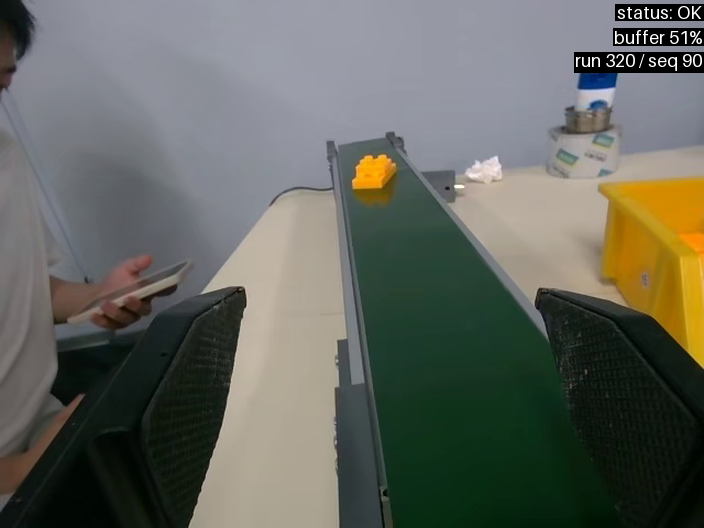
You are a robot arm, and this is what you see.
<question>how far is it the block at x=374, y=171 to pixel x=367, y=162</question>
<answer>~2.3 centimeters</answer>
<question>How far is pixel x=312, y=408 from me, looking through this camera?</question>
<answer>~26.8 centimeters</answer>
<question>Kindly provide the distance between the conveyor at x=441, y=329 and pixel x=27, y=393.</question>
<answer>~72.1 centimeters</answer>
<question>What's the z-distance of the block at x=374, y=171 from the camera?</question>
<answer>~44.5 centimeters</answer>
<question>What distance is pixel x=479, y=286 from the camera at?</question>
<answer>~22.8 centimeters</answer>
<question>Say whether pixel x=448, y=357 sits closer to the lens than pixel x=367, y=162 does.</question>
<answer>Yes</answer>
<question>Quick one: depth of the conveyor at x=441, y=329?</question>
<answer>~19.6 centimeters</answer>
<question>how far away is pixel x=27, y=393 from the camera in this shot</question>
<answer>~65.5 centimeters</answer>
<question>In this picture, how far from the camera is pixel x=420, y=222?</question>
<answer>~32.9 centimeters</answer>
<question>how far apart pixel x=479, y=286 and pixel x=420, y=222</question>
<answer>~11.1 centimeters</answer>
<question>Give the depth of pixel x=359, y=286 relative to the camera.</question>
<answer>~24.4 centimeters</answer>
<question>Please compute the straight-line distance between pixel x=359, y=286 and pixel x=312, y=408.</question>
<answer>~8.6 centimeters</answer>
